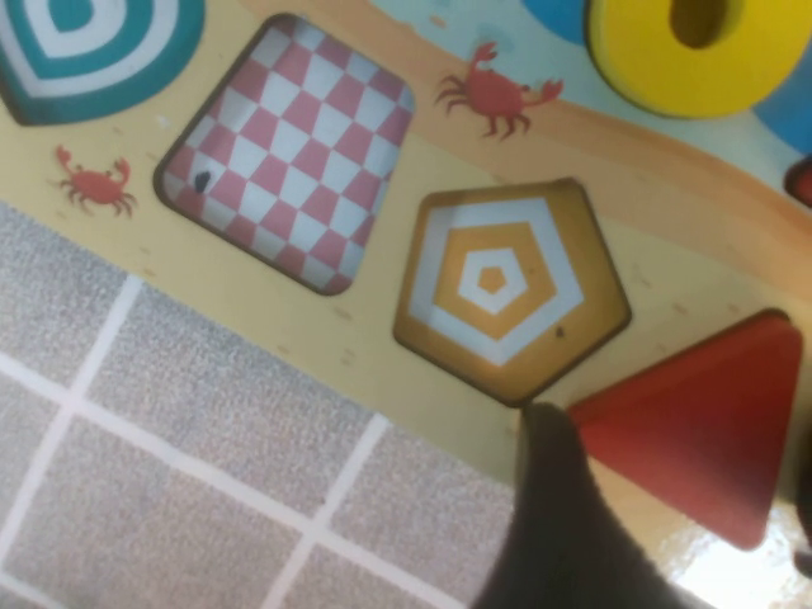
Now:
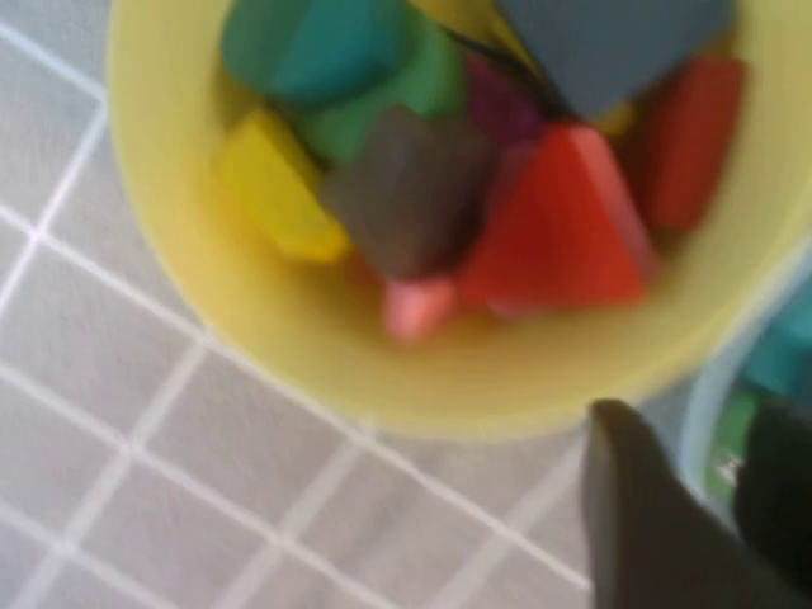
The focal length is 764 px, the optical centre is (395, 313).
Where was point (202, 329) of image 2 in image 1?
out of view
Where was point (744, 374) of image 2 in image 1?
out of view
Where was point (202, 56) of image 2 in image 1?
out of view
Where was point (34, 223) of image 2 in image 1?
out of view
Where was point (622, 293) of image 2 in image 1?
out of view
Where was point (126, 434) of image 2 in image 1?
out of view
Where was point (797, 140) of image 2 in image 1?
out of view
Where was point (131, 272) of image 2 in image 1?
out of view
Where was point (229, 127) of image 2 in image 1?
out of view
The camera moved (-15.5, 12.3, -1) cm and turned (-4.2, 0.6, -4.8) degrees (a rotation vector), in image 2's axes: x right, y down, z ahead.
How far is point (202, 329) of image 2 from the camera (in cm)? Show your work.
Same point in image 1: out of view, so can't triangulate
Depth by eye ≈ 19.5 cm
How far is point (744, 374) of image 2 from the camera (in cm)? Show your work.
Same point in image 1: out of view, so can't triangulate
Depth by eye ≈ 16.3 cm
